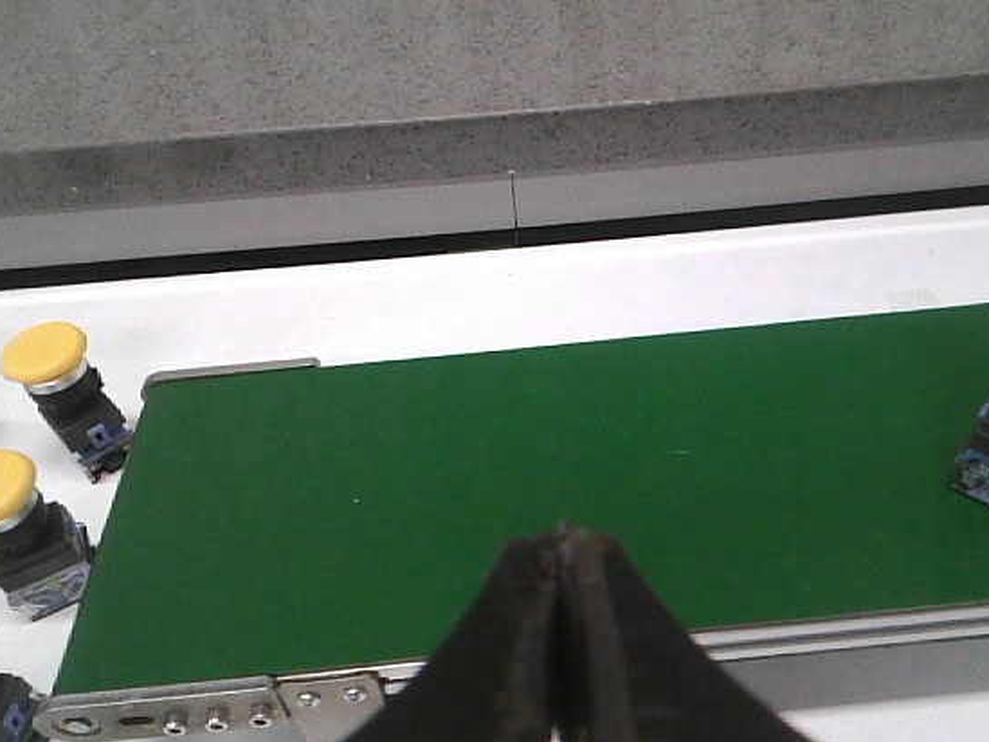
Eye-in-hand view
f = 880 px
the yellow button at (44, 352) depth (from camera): 40.8 cm
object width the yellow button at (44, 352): 3.6 cm
